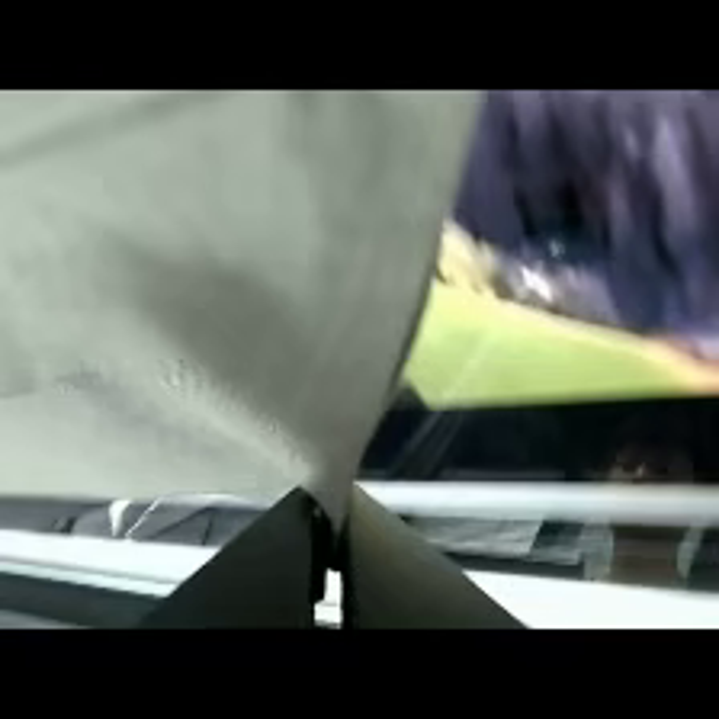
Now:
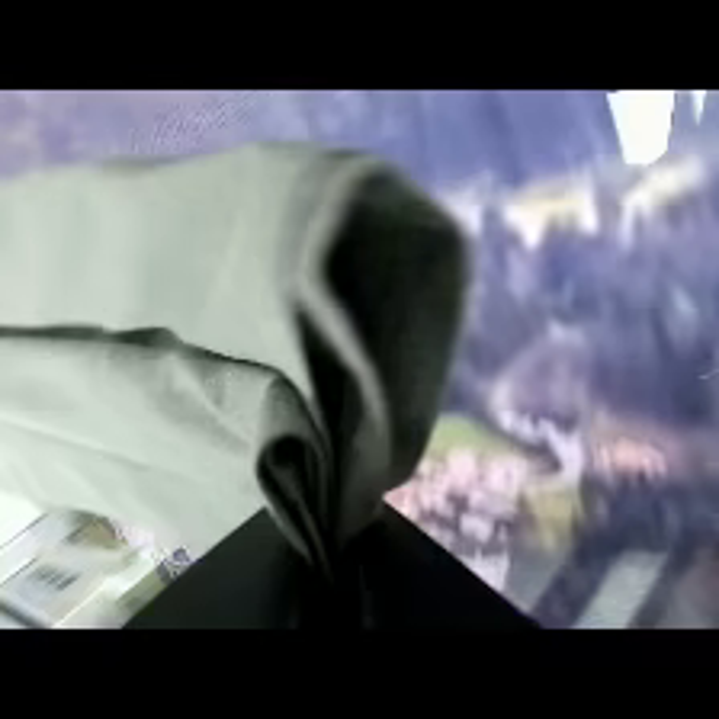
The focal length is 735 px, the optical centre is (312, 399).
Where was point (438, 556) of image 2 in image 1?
on the gripper
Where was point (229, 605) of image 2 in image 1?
on the gripper
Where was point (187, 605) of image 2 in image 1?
on the gripper
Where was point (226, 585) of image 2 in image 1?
on the gripper
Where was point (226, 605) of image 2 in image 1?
on the gripper
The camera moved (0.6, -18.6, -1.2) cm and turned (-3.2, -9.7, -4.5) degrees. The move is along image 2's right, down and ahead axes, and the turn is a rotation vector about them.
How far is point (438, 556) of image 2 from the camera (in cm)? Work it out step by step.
Match in image 1: it moves with the camera, so can't triangulate
Depth ≈ 15.3 cm
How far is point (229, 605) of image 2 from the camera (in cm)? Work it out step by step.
Match in image 1: it moves with the camera, so can't triangulate
Depth ≈ 12.8 cm
